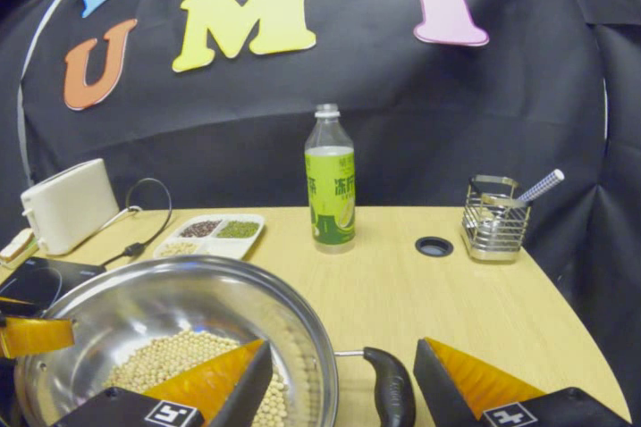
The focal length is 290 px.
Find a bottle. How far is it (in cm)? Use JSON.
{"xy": [329, 149], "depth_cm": 33.2}
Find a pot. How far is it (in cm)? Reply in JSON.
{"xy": [215, 294], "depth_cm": 24.5}
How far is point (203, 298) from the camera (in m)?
0.248
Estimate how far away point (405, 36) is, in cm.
47.1
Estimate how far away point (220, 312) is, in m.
0.246
